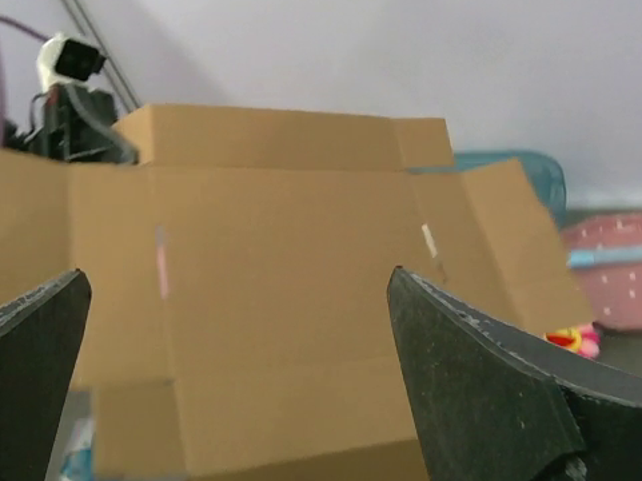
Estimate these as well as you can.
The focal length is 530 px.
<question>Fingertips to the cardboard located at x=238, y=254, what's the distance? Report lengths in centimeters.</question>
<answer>24.8 centimeters.</answer>
